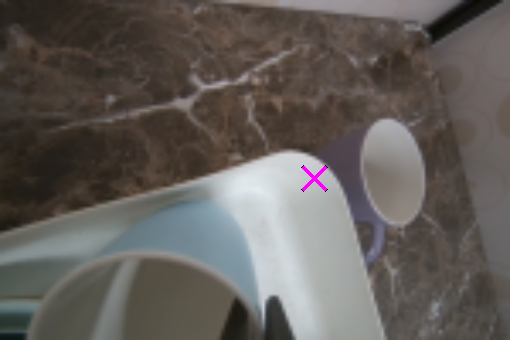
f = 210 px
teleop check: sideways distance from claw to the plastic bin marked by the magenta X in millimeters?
right 50

